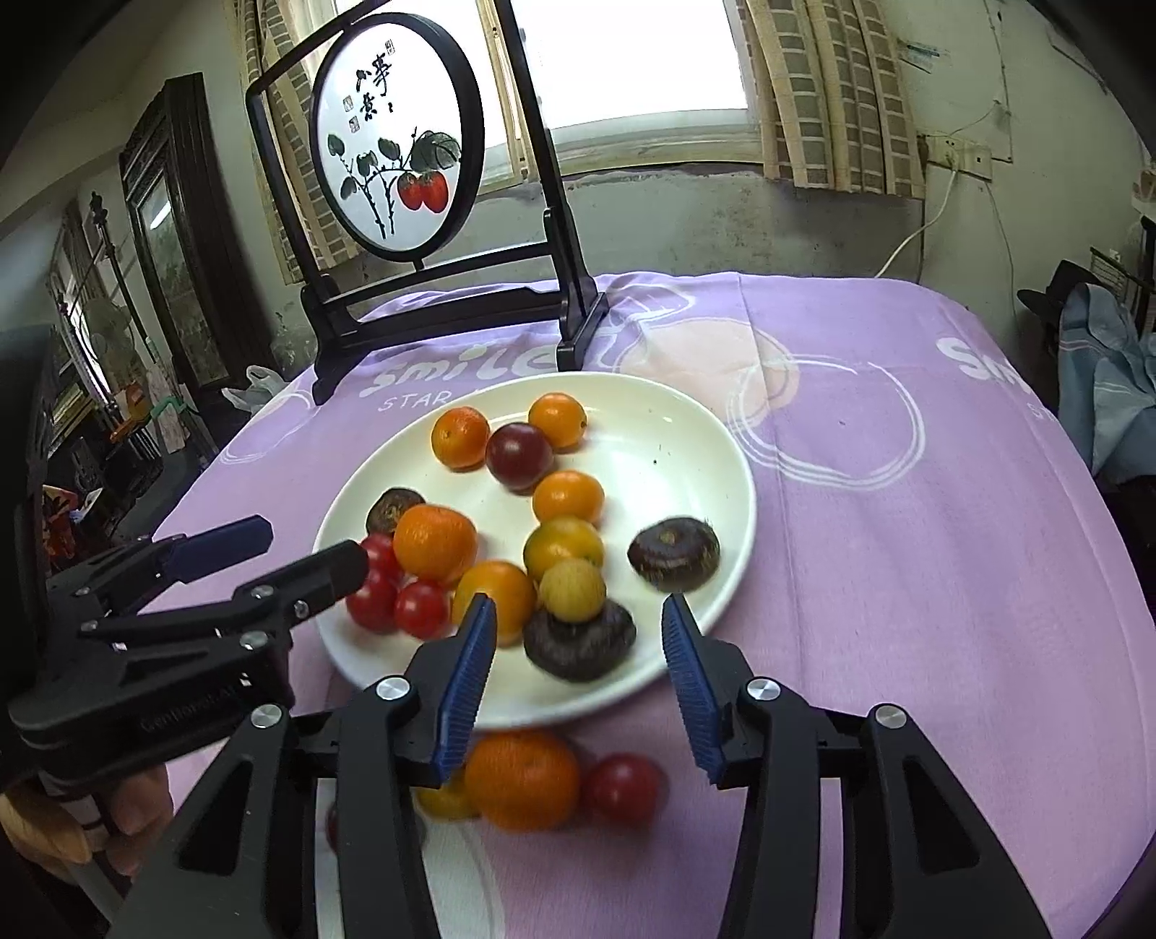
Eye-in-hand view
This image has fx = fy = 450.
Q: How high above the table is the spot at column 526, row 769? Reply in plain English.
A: Its height is 3.5 cm.
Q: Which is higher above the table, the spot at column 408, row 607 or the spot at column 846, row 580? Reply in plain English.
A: It's the spot at column 408, row 607.
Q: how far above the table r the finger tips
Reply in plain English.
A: I'd estimate 7.4 cm.
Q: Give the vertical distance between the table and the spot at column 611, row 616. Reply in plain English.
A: It's 3.2 cm up.
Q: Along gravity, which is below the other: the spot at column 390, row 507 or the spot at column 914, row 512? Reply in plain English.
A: It's the spot at column 914, row 512.
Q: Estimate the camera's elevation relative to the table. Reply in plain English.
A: The camera is at 19.0 cm.
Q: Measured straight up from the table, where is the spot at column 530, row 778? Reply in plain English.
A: Its height is 3.4 cm.
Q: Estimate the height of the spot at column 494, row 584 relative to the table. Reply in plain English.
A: It's 4.1 cm up.
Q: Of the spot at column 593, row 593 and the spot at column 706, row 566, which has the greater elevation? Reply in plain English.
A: It's the spot at column 593, row 593.
